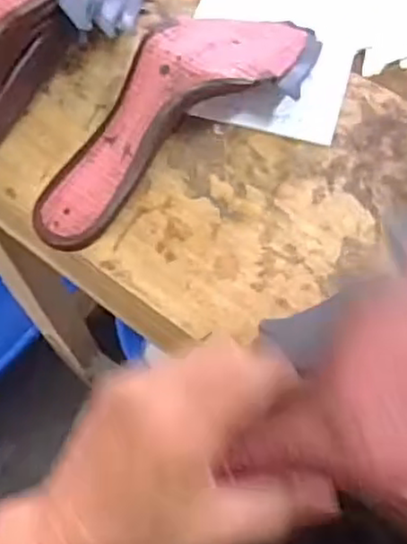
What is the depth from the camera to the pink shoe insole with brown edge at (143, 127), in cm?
46.4
